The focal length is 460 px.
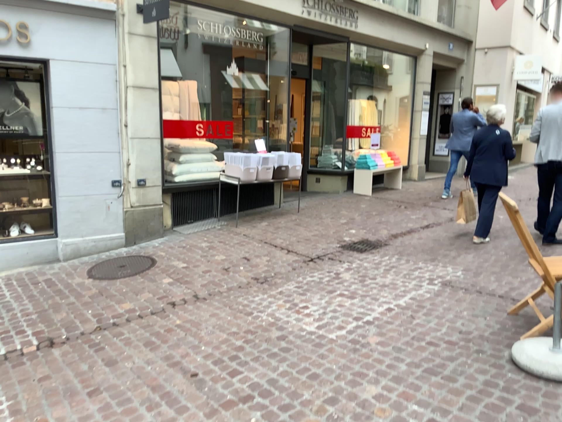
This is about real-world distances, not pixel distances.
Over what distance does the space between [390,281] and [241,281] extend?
4.60 feet

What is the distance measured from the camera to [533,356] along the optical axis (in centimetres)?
255

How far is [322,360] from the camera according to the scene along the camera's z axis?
112 inches

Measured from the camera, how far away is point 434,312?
342 centimetres

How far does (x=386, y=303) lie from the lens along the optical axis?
366 centimetres

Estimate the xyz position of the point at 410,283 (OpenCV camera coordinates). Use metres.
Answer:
(1.18, 0.64, 4.07)

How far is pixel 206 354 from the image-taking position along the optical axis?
3.05m

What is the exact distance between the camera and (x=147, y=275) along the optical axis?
191 inches

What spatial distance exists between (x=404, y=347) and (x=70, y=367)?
2162mm

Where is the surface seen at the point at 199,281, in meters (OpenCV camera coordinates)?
(-0.75, 0.69, 4.54)

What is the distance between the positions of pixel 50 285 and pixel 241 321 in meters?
2.32

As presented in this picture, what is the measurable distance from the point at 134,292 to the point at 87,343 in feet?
3.30

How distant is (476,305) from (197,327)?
2108mm

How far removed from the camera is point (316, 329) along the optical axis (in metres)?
3.29

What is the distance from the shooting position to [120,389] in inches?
106

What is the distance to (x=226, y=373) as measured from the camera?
277 centimetres

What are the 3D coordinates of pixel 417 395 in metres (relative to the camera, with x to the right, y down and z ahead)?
(0.73, 0.95, 2.39)
